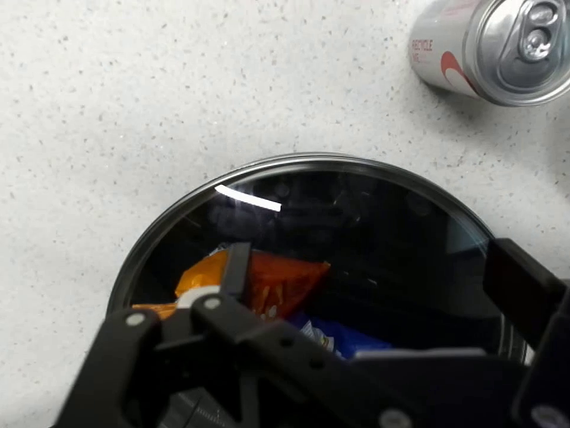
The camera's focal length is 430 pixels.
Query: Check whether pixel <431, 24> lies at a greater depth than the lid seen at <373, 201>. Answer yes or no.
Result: No
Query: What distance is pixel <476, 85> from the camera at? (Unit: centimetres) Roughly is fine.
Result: About 20 centimetres
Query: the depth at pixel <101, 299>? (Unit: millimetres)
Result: About 348 millimetres
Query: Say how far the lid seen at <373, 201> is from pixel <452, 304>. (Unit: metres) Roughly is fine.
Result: About 0.11 metres
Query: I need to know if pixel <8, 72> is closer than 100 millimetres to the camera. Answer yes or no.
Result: No
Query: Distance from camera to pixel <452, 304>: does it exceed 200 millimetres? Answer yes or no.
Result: Yes
